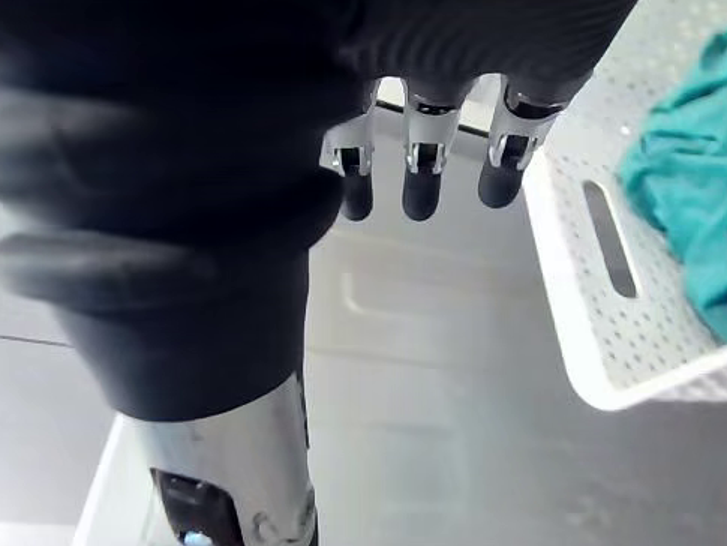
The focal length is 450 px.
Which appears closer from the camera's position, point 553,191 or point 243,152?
point 243,152

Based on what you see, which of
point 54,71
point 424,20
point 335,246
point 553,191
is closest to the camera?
point 54,71

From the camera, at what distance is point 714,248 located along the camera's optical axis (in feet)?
0.893

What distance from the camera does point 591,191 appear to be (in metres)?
0.343

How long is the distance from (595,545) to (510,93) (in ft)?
1.000

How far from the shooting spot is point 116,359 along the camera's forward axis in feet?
0.179

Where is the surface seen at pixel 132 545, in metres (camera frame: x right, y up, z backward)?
(-0.120, -0.141, -0.226)

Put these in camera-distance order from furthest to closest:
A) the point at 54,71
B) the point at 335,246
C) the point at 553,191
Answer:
the point at 335,246, the point at 553,191, the point at 54,71

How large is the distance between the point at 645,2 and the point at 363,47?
0.347 metres

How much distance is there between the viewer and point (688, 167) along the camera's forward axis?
299 millimetres

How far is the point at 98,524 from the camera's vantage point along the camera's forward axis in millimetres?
230

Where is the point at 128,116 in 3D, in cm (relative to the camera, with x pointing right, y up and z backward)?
(-2.1, 1.4, -4.2)

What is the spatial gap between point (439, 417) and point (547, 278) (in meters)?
0.127

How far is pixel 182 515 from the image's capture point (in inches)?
2.55

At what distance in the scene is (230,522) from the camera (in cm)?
6.6

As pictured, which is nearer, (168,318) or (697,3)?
(168,318)

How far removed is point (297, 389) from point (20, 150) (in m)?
0.044

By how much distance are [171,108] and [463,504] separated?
0.998 feet

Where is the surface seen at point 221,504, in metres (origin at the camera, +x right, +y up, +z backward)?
(-0.021, -0.034, -0.065)

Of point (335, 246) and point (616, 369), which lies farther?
point (335, 246)

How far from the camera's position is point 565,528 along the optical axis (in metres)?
0.288

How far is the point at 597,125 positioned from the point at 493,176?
0.839 ft

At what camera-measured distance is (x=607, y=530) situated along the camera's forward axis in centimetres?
29.4
